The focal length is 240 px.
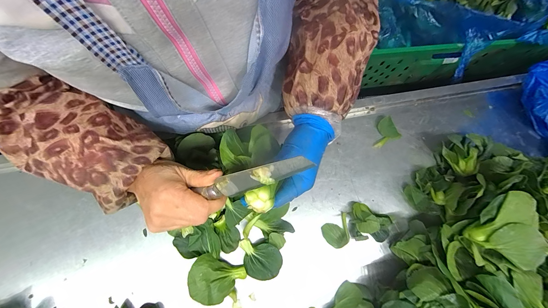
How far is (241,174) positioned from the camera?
235mm

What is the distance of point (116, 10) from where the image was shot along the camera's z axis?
15.8cm

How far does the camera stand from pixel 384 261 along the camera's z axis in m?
0.420

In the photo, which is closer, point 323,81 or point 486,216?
point 323,81

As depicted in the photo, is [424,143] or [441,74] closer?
[424,143]

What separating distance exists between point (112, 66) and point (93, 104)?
14.0cm

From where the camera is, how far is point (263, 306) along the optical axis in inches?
15.56

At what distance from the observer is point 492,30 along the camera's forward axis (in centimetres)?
55.0

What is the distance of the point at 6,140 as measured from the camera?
0.272 m

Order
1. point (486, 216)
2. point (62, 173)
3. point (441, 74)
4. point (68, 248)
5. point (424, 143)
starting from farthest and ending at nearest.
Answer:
1. point (441, 74)
2. point (424, 143)
3. point (68, 248)
4. point (486, 216)
5. point (62, 173)

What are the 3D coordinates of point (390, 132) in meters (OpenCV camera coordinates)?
(0.233, -0.043, 0.471)

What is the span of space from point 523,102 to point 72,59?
74.3 cm

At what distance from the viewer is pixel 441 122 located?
0.485m

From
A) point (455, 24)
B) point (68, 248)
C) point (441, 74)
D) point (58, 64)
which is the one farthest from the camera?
point (441, 74)

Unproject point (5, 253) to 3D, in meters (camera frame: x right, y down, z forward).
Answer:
(-0.451, 0.167, 0.396)

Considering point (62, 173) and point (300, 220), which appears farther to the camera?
point (300, 220)

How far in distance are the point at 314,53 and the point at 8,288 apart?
0.597 meters

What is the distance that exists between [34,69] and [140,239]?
0.289m

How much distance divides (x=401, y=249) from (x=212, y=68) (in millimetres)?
412

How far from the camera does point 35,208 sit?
1.364ft

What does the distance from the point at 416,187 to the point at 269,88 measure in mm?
328

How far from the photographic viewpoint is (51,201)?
42.0cm

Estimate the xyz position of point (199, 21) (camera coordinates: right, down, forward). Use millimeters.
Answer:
(-58, -104, 184)
